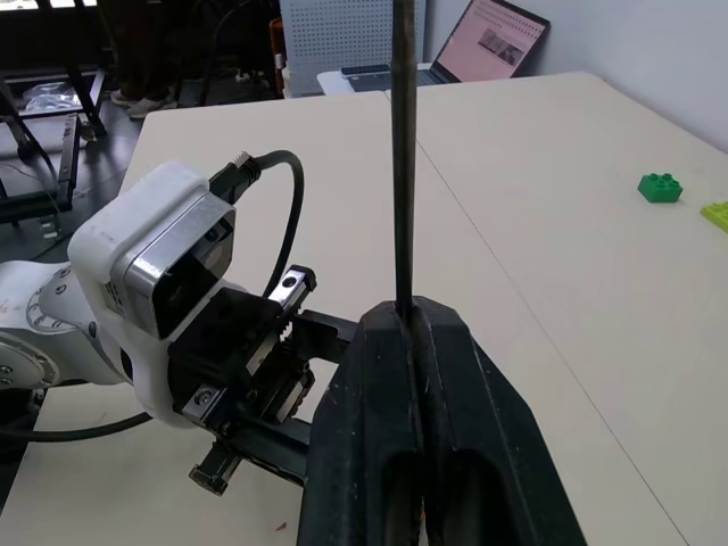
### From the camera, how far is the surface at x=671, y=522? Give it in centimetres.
26.6 centimetres, roughly.

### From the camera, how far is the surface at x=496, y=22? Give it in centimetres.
102.9 centimetres, roughly.

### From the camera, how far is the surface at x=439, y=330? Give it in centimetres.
7.5 centimetres, roughly.

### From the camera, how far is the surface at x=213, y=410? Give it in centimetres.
17.0 centimetres, roughly.

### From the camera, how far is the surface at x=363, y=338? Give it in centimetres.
7.6 centimetres, roughly.

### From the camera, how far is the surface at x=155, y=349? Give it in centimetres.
17.3 centimetres, roughly.

